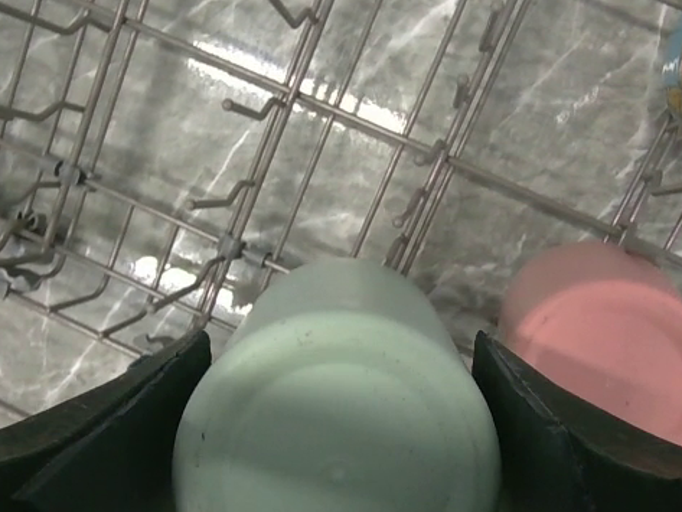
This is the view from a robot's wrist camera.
1. Tell me the distance from the camera to point (235, 13). Give it in cm.
33.4
2. Along the viewing direction, how far away is point (198, 0)? Give it in cm.
33.6
3. distance from point (198, 0) to point (609, 182)? Give it in cm.
25.8
4. If I'm looking through this camera, how far away is point (440, 293)? Give it in cm.
33.8
5. what is distance of point (600, 116) to the camera
Give it in cm.
31.3
6. Can you tell how far point (382, 46) is from the camera? Give it in cm.
32.5
7. Camera-to-point (609, 182) range? Give it in cm.
31.6
